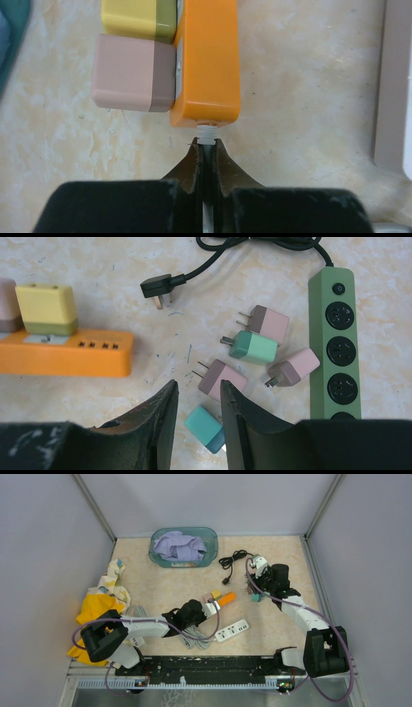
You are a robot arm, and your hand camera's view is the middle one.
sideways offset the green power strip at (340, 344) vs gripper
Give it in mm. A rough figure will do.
right by 166

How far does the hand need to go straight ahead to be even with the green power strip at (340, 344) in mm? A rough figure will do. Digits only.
91

